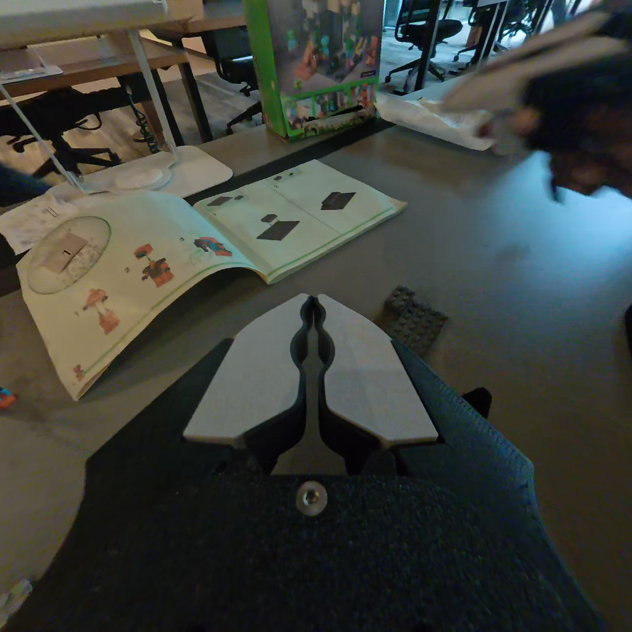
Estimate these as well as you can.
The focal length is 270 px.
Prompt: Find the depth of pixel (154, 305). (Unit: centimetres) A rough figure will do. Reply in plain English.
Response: The z-distance from the camera to pixel (154, 305) is 20 centimetres.

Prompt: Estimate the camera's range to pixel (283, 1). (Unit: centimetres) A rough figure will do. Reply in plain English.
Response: Pixel (283, 1) appears at a camera distance of 35 centimetres.

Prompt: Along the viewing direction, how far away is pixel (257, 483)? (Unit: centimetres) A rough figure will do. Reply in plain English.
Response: The depth of pixel (257, 483) is 5 centimetres.

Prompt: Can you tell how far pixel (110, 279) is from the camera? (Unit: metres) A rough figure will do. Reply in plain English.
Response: Relative to the camera, pixel (110, 279) sits at a depth of 0.22 metres.

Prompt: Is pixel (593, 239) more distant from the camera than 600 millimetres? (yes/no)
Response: no

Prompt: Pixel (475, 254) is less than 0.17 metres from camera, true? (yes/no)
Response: no

